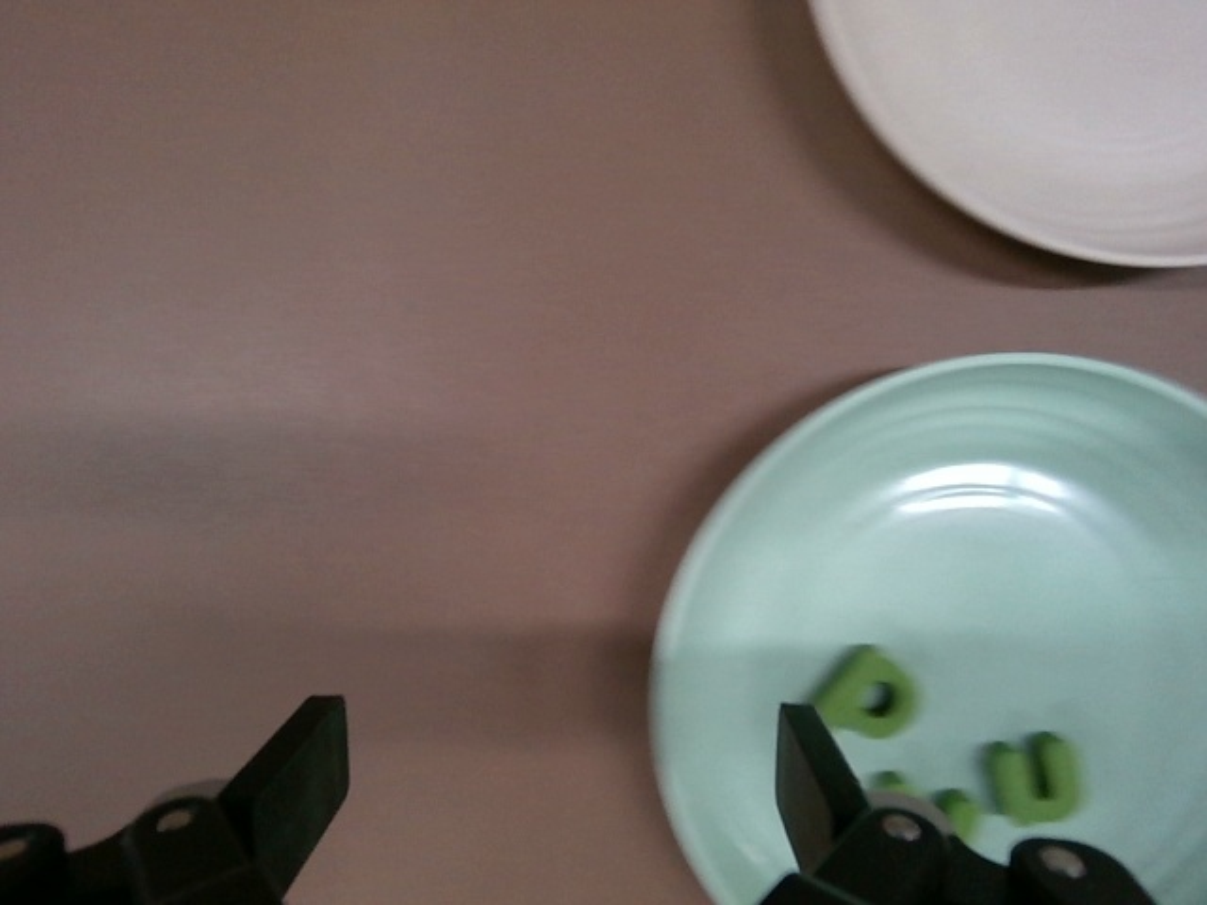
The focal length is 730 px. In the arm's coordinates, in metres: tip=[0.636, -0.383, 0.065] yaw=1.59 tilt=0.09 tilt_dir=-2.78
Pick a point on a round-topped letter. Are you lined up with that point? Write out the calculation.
Round-topped letter: pixel (866, 694)
Spot straight below the gripper: (583, 655)
Error right in the image ≈ 0.087 m
Error up in the image ≈ -0.011 m
Image right, in the arm's axes = (cos(yaw), sin(yaw)) = (cos(1.59), sin(1.59)) = (-0.019, 1.000)
Image up, in the arm's axes = (-sin(yaw), cos(yaw)) = (-1.000, -0.019)
Move = error right · image right + error up · image up = 0.087 · (-0.019, 1.000) + (-0.011) · (-1.000, -0.019) = (0.009, 0.087) m
Target = tip + move = (0.636, -0.383) + (0.009, 0.087) = (0.645, -0.296) m
Length of the move = √(0.009² + 0.087²) = 0.087 m
Lined up (within 0.02 m)? 0.087 ≥ 0.02, so no
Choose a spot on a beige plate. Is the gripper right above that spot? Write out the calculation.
Beige plate: pixel (1057, 114)
Spot straight below the gripper: (583, 655)
Error right in the image ≈ 0.146 m
Error up in the image ≈ 0.162 m
Image right, in the arm's axes = (cos(yaw), sin(yaw)) = (cos(1.59), sin(1.59)) = (-0.019, 1.000)
Image up, in the arm's axes = (-sin(yaw), cos(yaw)) = (-1.000, -0.019)
Move = error right · image right + error up · image up = 0.146 · (-0.019, 1.000) + 0.162 · (-1.000, -0.019) = (-0.165, 0.143) m
Target = tip + move = (0.636, -0.383) + (-0.165, 0.143) = (0.471, -0.240) m
Length of the move = √((-0.165)² + 0.143²) = 0.218 m
Lined up (within 0.02 m)? 0.218 ≥ 0.02, so no
